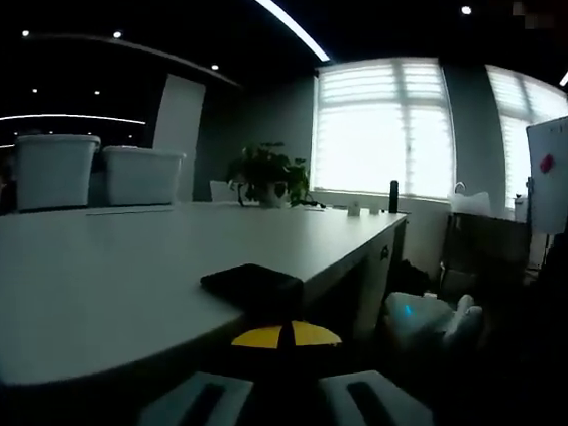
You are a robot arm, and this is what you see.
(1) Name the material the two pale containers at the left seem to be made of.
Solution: Plastic
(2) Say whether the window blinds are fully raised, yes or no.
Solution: No, the blinds are lowered over the windows.
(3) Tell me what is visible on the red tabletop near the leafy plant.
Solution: The tabletop is white, not red.
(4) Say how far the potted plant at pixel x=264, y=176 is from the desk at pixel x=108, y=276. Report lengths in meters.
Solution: 0.89
